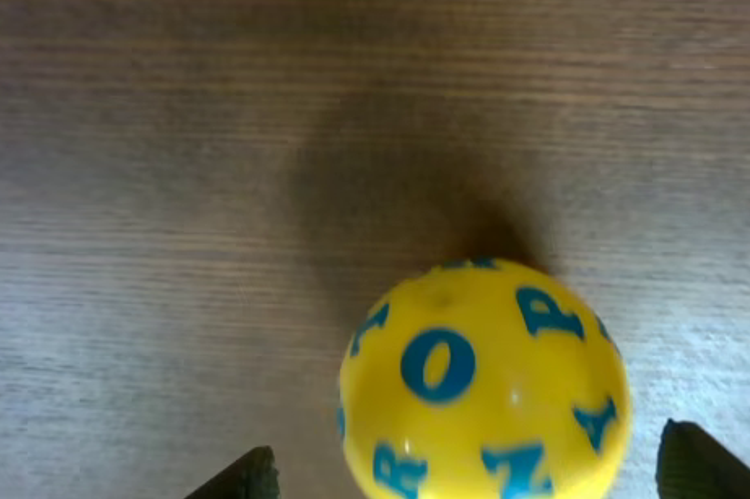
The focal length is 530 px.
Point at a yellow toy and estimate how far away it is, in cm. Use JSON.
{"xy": [485, 412], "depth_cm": 9.0}
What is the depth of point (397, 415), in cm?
9.5
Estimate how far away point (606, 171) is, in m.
0.135
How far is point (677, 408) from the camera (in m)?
0.161
